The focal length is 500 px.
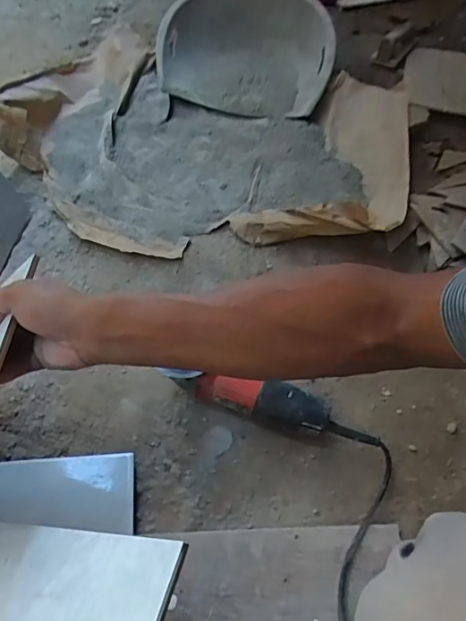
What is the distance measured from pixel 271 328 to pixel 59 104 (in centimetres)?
103.7

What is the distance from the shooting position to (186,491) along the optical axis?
2.126 feet

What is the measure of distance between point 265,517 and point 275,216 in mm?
533

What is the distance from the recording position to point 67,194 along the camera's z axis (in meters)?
0.974

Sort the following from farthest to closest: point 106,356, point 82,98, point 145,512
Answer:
point 82,98 > point 145,512 > point 106,356

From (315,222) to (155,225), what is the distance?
0.296 metres

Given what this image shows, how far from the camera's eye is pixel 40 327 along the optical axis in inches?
15.61

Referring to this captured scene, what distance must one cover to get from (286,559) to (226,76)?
1128mm

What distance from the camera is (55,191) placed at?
0.978m

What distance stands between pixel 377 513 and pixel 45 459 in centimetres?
43.8

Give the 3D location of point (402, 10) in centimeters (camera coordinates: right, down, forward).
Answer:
(61.8, -109.3, 190.0)

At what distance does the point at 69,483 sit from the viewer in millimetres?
614

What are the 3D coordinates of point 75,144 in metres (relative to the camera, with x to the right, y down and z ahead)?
(-0.343, -0.361, 1.103)

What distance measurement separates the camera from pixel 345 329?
1.219 ft

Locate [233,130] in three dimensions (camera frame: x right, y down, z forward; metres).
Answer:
(0.002, -0.413, 1.178)

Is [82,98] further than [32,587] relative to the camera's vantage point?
Yes

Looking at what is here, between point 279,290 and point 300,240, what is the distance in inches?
23.31

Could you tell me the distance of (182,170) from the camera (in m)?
1.074

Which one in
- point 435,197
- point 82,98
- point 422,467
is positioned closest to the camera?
point 422,467

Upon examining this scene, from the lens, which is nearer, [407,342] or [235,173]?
[407,342]

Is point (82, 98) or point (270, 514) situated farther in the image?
point (82, 98)

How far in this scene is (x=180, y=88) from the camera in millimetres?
1252

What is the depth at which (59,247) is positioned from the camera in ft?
2.971
